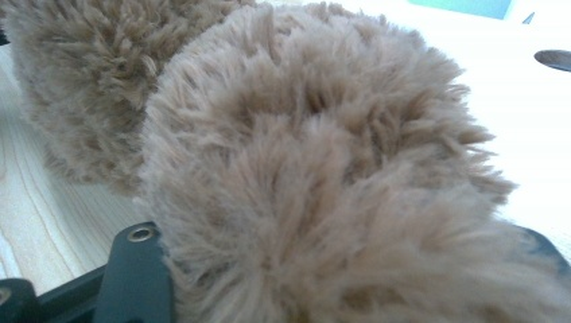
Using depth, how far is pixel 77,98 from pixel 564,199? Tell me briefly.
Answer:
The actual distance between pixel 77,98 and pixel 564,199 is close to 255 mm.
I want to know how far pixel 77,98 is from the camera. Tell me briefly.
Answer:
Pixel 77,98 is at a depth of 120 mm.
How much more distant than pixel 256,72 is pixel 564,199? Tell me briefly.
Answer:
Along the optical axis, pixel 564,199 is offset behind pixel 256,72 by 92 mm.
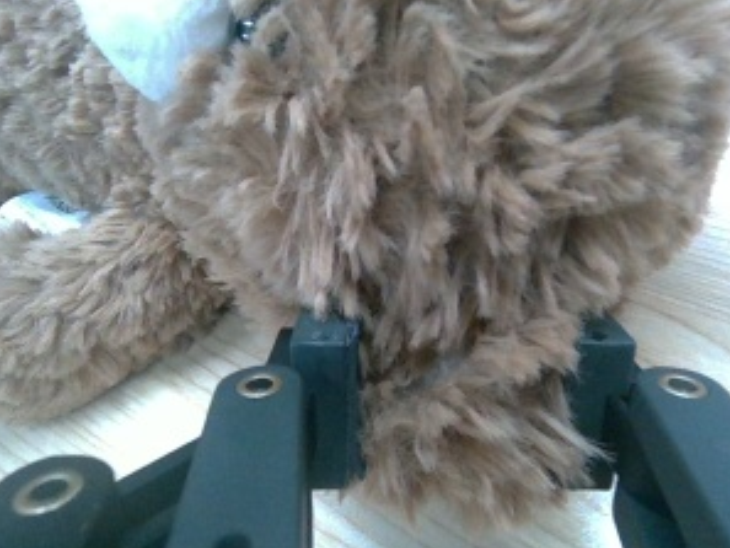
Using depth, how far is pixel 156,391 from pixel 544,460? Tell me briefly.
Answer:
The actual distance between pixel 156,391 and pixel 544,460 is close to 127 mm.
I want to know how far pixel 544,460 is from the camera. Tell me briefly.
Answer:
Pixel 544,460 is at a depth of 73 mm.
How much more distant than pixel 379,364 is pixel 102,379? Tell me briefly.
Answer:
Along the optical axis, pixel 102,379 is offset behind pixel 379,364 by 86 mm.
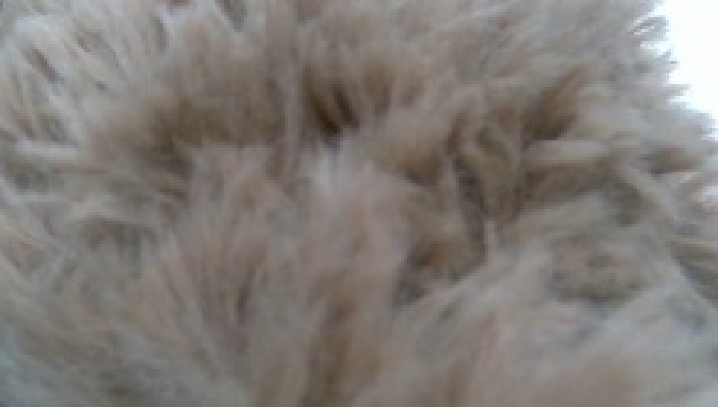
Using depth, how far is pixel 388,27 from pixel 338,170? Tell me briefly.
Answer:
The actual distance between pixel 388,27 and pixel 338,170 is close to 19 mm.
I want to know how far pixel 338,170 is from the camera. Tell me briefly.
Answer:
Pixel 338,170 is at a depth of 67 mm.
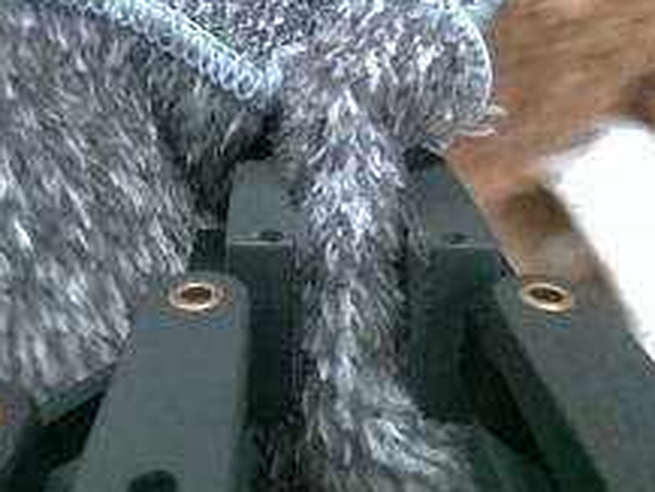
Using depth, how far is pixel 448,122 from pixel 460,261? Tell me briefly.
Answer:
The actual distance between pixel 448,122 and pixel 460,261 is close to 36 mm.
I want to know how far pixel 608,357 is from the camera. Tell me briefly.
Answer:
Pixel 608,357 is at a depth of 66 mm.
